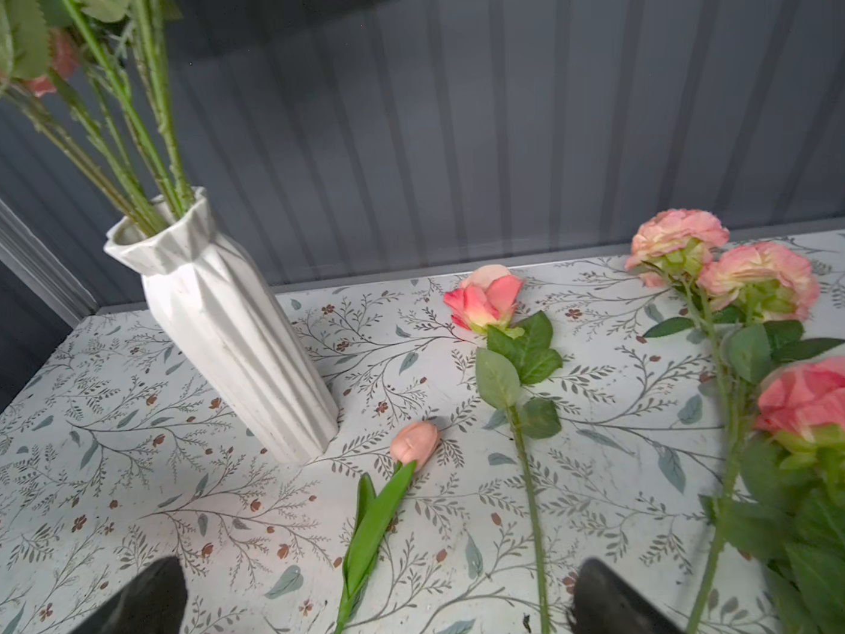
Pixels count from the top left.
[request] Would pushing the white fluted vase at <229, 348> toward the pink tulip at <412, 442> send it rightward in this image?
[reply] yes
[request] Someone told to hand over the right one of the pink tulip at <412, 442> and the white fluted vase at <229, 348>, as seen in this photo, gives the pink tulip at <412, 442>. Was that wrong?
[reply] no
